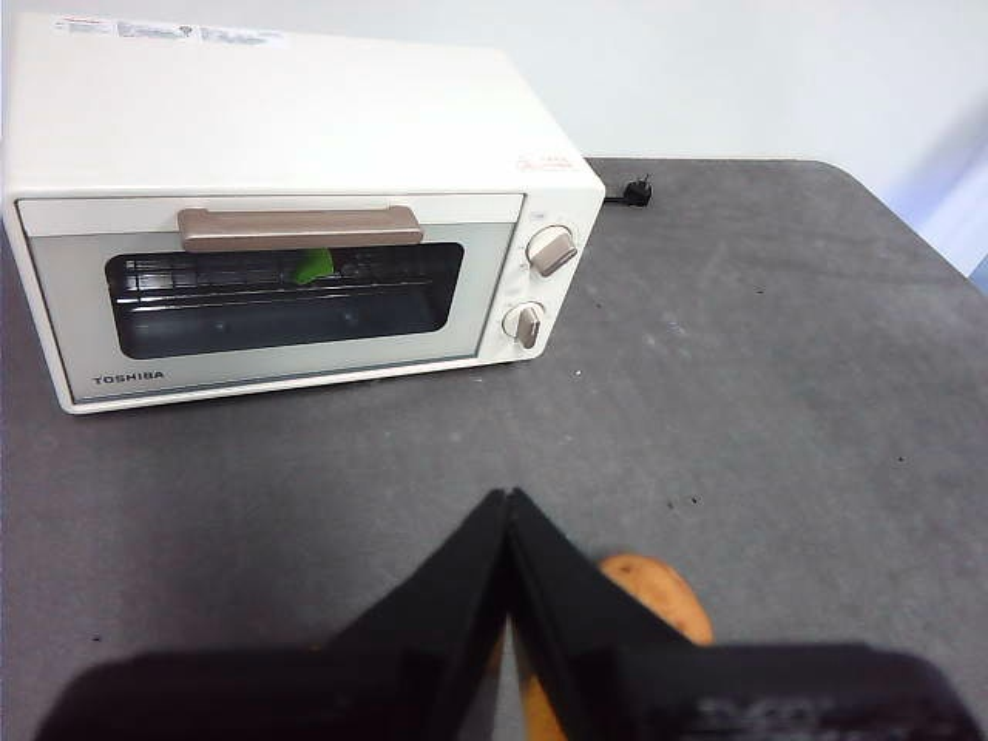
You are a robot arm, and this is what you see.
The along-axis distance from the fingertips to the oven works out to 30.9cm.
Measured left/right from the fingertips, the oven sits 12.4cm left.
